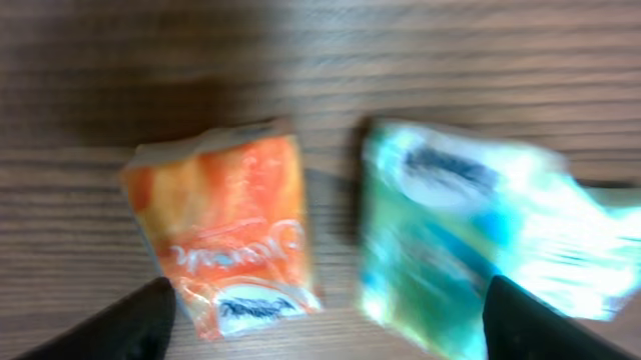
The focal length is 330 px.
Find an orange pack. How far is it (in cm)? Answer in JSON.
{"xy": [214, 186], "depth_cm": 9.6}
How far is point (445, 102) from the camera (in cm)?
12.8
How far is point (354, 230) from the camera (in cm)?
14.6
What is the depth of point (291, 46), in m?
0.109
